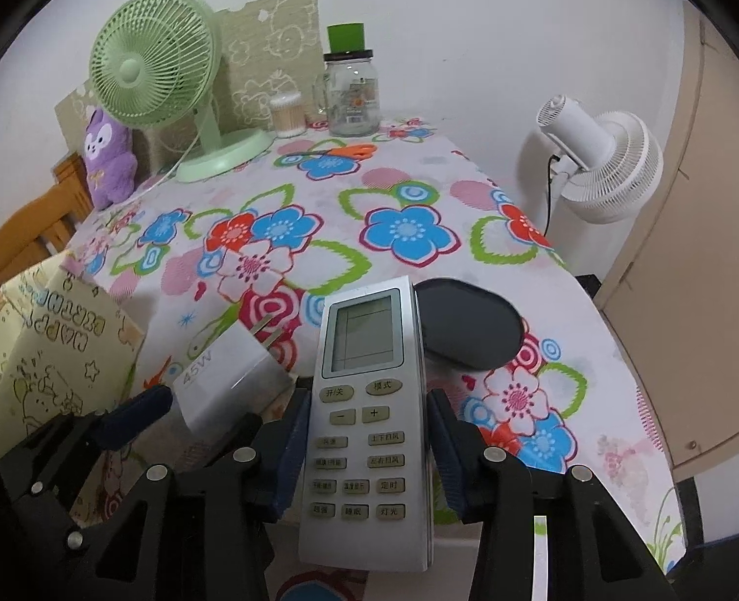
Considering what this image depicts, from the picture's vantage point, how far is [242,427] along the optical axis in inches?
5.17

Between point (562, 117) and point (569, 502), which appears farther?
point (562, 117)

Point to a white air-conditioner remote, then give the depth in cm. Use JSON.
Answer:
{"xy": [367, 416], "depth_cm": 10.0}

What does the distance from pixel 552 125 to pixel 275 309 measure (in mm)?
571

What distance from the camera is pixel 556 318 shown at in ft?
0.593

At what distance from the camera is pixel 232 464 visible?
6.8 centimetres

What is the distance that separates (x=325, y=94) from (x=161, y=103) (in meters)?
0.240

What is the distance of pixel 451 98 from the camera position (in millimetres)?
507

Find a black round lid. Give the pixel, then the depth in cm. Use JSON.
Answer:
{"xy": [470, 323], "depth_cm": 16.4}

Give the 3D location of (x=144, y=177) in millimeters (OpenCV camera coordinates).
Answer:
(-470, -268, 464)

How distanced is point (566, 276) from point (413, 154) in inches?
9.75

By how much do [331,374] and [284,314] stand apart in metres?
0.091

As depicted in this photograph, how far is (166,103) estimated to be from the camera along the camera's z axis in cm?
25.8

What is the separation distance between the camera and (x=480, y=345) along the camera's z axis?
0.506 ft

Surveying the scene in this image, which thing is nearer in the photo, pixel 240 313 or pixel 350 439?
pixel 350 439

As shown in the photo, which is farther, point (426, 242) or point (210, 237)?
point (210, 237)

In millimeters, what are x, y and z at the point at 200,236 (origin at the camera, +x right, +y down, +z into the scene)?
(-170, -68, 266)

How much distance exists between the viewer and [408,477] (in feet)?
0.269

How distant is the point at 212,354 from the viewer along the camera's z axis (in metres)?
0.140
